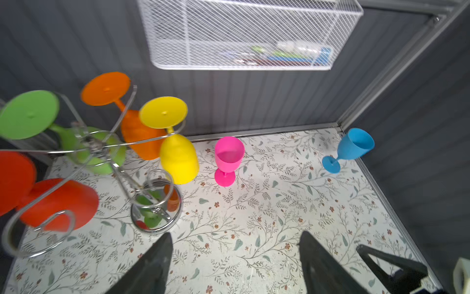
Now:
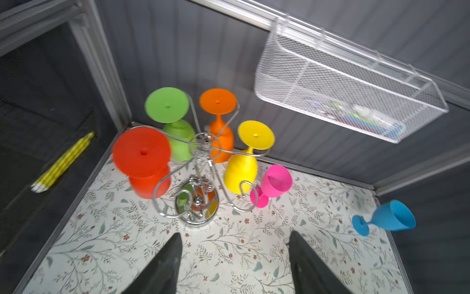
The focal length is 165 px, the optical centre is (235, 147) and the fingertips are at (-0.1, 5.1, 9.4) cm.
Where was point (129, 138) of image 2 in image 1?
out of view
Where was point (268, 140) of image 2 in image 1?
[180, 112]
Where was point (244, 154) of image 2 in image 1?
[164, 138]
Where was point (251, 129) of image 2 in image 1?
[157, 108]
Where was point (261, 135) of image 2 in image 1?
[171, 110]
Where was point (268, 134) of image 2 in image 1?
[180, 107]
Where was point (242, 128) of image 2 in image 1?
[144, 110]
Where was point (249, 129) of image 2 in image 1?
[155, 108]
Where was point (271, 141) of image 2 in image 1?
[184, 113]
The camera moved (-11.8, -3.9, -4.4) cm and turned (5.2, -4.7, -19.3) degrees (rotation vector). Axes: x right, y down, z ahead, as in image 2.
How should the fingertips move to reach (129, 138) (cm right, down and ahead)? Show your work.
In image 1: out of view, so can't triangulate
Estimated depth ≈ 24.2 cm
Right of the camera = (x - centre x) · depth / focal length = (129 - 235) · 24.2 / 165 = -15.5 cm
Down from the camera = (y - centre y) · depth / focal length = (138 - 147) · 24.2 / 165 = -1.3 cm
Offset = (right, down, depth) - fingertips = (-15.5, -1.3, 24.2) - (-0.1, 5.1, 9.4) = (-15.4, -6.4, 14.8) cm
Would the fingertips close on that exact spot? no
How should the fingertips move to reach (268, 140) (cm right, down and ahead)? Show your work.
In image 1: (180, 112)
Lens distortion: small
Corrected for the turn = (180, 112) rotated by (-5.2, 4.7, 19.3) degrees = (207, 114)
Shift in x = 207 - 268 = -61 px
Pixels from centre = 207 - 235 = -28 px
Depth = (focal length · move right - pixels from centre · move ahead) / shift = (165 · (-11.8) - (-28) · (-4.4)) / (-61) = (-1947 - 123.2) / (-61) = -2070.2 / (-61) = 33.9 cm
Right of the camera = (x - centre x) · depth / focal length = (268 - 235) · 33.9 / 165 = 6.8 cm
Down from the camera = (y - centre y) · depth / focal length = (140 - 147) · 33.9 / 165 = -1.4 cm
Offset = (right, down, depth) - fingertips = (6.8, -1.4, 33.9) - (-0.1, 5.1, 9.4) = (6.9, -6.5, 24.5) cm
Would the fingertips close on that exact spot? no
